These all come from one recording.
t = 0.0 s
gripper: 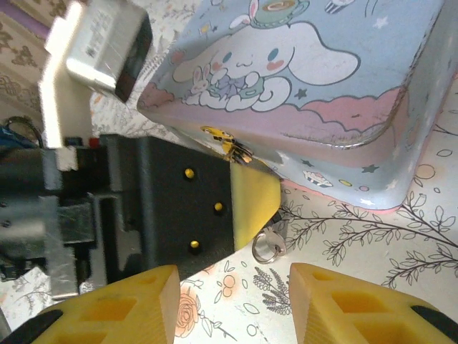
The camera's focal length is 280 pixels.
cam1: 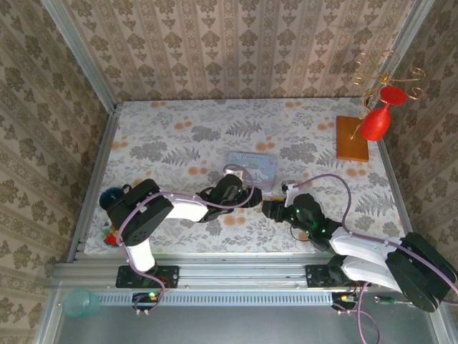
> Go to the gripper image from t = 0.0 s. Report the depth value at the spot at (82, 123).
13.3 cm
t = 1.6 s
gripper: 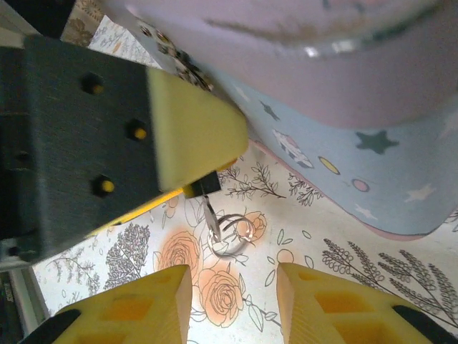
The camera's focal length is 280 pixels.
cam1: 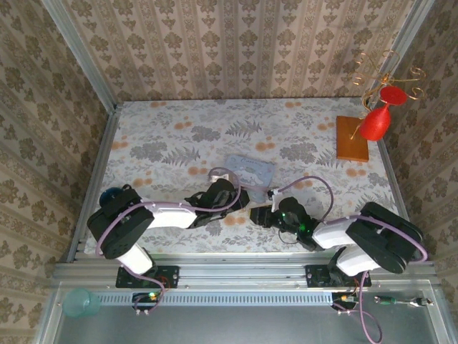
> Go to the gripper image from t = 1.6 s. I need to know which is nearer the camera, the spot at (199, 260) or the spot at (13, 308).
the spot at (199, 260)
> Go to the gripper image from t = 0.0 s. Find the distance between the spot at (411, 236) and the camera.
13.7 cm
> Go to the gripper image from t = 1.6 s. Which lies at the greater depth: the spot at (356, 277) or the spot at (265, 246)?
the spot at (265, 246)
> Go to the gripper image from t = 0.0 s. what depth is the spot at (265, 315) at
15.8 cm
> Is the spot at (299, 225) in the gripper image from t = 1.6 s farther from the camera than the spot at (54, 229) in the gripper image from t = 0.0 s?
yes
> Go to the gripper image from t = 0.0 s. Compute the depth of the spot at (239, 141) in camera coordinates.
14.9 cm
